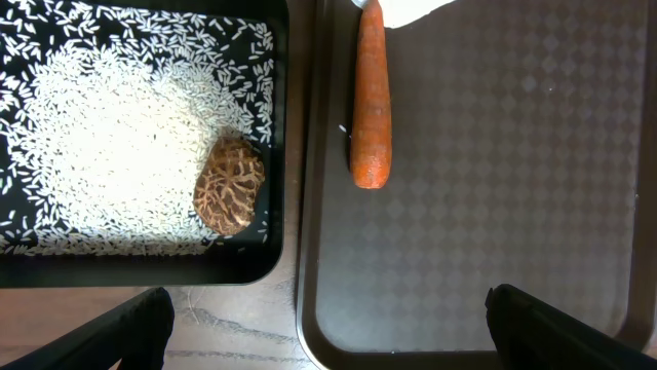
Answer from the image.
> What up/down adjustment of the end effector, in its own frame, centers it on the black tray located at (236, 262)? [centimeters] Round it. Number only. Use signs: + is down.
8
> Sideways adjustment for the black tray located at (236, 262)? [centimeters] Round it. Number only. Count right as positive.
-7
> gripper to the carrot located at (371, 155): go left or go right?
right
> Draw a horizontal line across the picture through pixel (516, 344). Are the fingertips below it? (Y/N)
N.
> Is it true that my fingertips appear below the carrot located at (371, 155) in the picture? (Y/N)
Y.
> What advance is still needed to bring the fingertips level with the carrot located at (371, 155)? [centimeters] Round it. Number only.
14
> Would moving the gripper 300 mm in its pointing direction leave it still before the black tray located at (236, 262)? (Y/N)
N.
